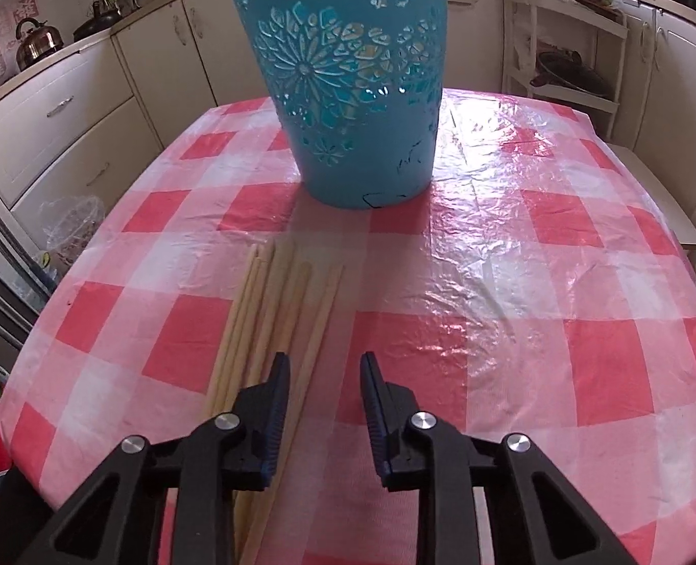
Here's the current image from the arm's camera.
How far from the blue cut-out plastic basket at (x=352, y=97) is the red-and-white checked tablecloth at (x=530, y=301)?
[a] 9.3 cm
[b] 13.9 cm
[c] 20.8 cm
[d] 6.2 cm
=> [b] 13.9 cm
I'd like to know which is nearer the camera: the spot at pixel (x=229, y=111) or the red-and-white checked tablecloth at (x=530, y=301).
[a] the red-and-white checked tablecloth at (x=530, y=301)
[b] the spot at pixel (x=229, y=111)
=> [a] the red-and-white checked tablecloth at (x=530, y=301)
In terms of depth, which comes first from the camera: the blue cut-out plastic basket at (x=352, y=97) or the spot at pixel (x=430, y=129)?
[a] the spot at pixel (x=430, y=129)
[b] the blue cut-out plastic basket at (x=352, y=97)
=> [b] the blue cut-out plastic basket at (x=352, y=97)
How far back from the lens is the spot at pixel (x=582, y=261)?
[a] 7.8 cm
[b] 15.6 cm
[c] 62.4 cm
[d] 31.2 cm
=> [b] 15.6 cm
Tell me the distance from the viewpoint to the spot at pixel (x=351, y=64).
[a] 43.7 cm
[b] 18.8 cm
[c] 12.3 cm
[d] 28.7 cm
=> [c] 12.3 cm
How far back from the spot at pixel (x=439, y=334) is the spot at pixel (x=126, y=107) along the optical axis?
[a] 79.3 cm
[b] 54.1 cm
=> [a] 79.3 cm
